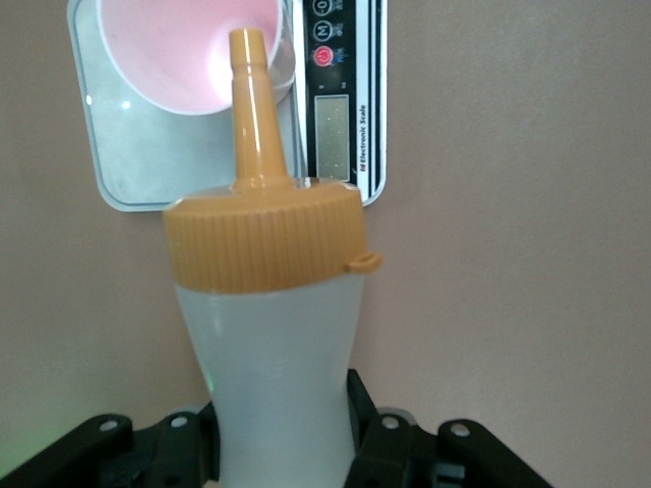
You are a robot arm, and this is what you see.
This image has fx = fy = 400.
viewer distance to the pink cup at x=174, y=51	200 mm.
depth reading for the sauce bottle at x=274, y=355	111 mm.
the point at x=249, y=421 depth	116 mm.
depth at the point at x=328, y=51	245 mm.
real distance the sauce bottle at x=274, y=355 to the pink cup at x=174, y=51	170 mm.
